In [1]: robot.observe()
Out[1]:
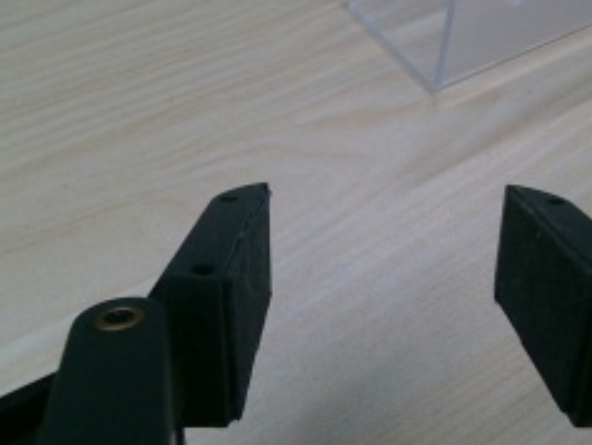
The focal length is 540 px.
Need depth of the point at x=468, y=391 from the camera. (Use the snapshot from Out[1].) 0.132 m
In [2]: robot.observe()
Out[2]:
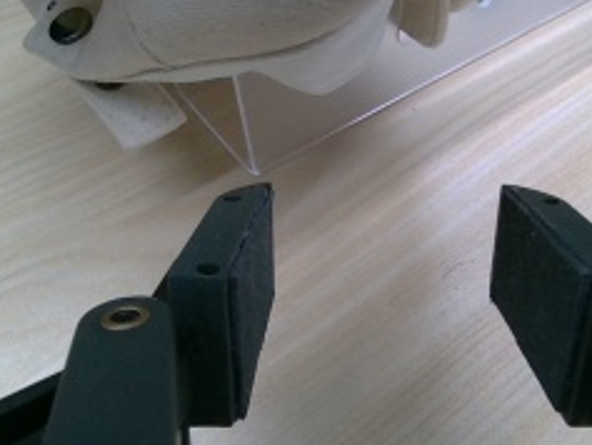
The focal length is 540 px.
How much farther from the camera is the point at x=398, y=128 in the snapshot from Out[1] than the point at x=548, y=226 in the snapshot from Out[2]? 0.096 m
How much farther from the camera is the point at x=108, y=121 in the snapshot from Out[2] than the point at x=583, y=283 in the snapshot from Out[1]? 0.072 m
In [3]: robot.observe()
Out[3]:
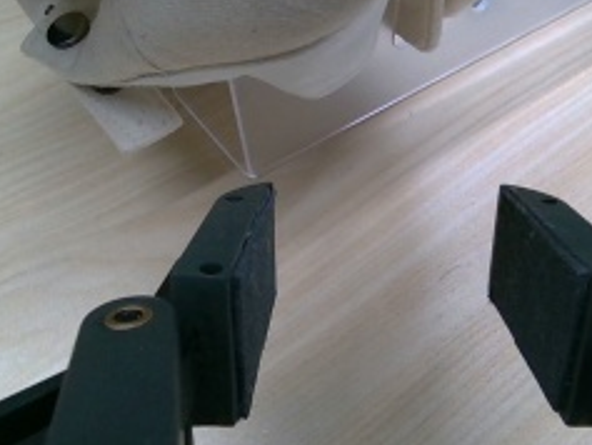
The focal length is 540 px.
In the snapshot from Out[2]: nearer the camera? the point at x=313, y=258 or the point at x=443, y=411 the point at x=443, y=411
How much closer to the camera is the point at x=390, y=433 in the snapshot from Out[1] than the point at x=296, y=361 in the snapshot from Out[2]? 0.023 m
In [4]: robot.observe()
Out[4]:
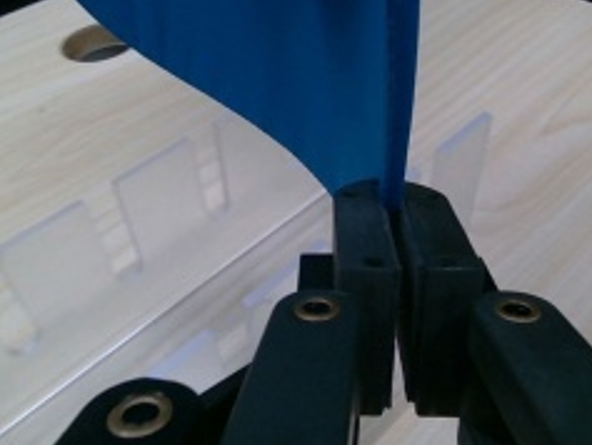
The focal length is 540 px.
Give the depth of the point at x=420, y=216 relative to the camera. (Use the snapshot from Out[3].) 0.179 m
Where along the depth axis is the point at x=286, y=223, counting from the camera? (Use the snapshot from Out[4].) 0.239 m
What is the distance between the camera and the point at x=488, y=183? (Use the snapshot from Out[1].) 0.169 m
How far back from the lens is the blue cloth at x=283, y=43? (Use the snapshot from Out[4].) 0.149 m
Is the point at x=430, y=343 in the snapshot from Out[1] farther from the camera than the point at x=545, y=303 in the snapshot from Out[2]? yes
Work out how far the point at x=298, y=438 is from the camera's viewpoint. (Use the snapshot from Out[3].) 0.139 m
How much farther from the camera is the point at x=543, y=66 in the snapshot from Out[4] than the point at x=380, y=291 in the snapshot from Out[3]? 0.141 m
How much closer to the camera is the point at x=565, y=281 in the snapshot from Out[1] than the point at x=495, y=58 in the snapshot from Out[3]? 0.147 m
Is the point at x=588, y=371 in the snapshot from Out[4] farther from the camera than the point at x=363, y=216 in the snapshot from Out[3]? no
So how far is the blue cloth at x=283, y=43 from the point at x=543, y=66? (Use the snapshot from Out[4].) 0.219 m
